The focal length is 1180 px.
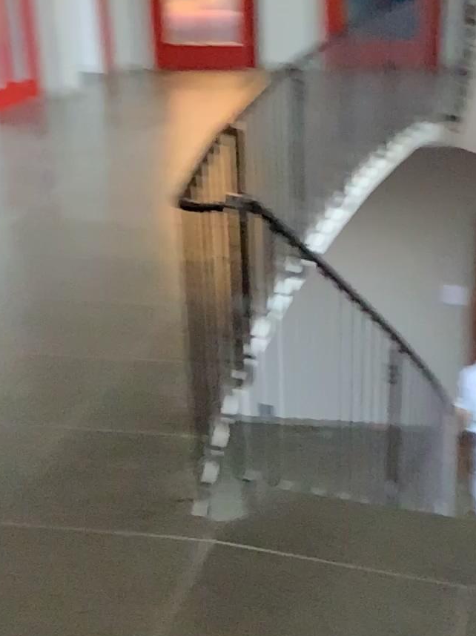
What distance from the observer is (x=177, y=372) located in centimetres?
439

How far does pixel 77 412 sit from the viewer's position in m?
4.12

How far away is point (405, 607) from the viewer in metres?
2.89

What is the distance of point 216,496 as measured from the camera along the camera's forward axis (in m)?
3.51

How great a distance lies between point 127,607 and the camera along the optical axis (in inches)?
115

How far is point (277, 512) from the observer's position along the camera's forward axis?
3.35 metres

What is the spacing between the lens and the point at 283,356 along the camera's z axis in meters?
4.65
